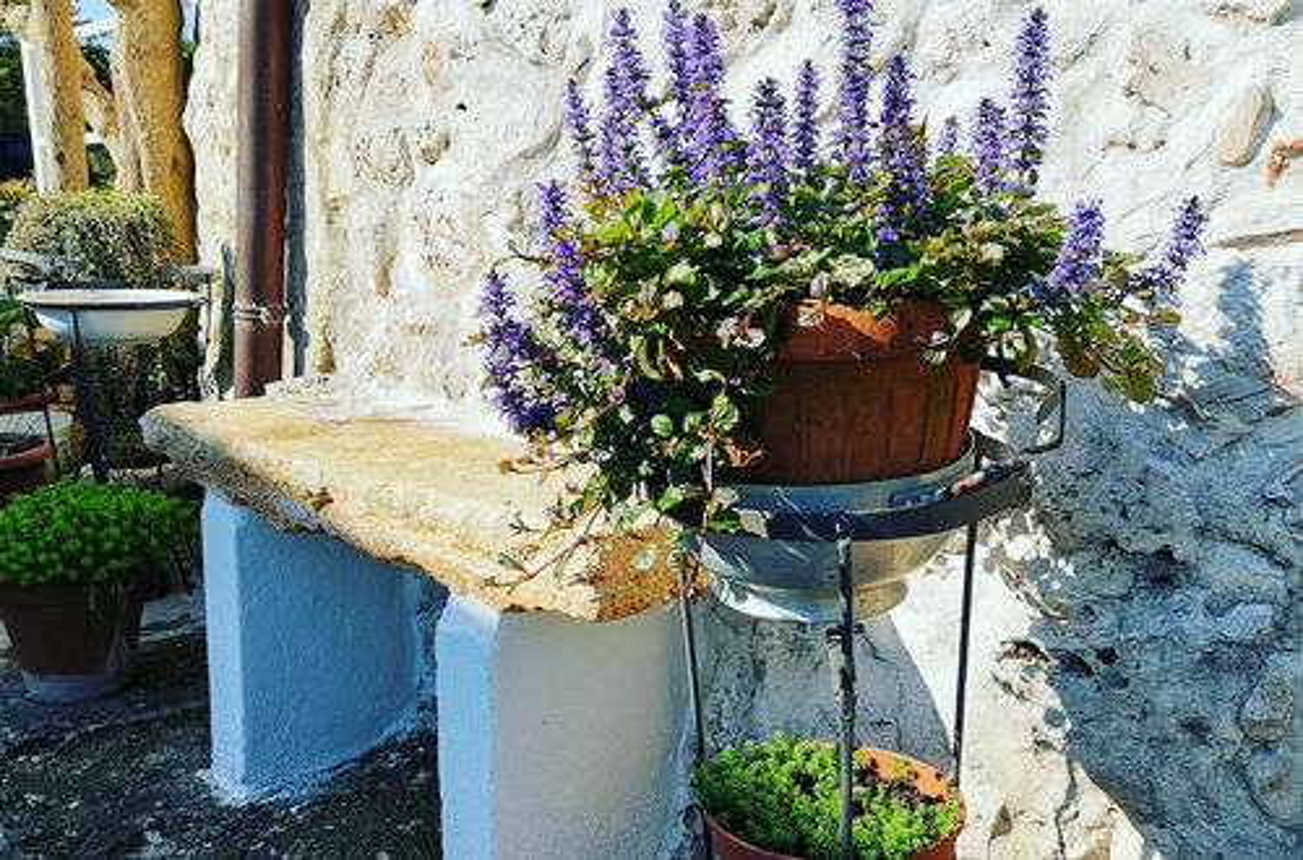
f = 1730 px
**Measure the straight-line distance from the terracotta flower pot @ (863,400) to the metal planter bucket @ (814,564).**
around 0.20 m

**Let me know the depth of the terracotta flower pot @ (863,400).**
around 2.05 m

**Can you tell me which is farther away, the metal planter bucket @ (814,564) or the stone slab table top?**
the stone slab table top

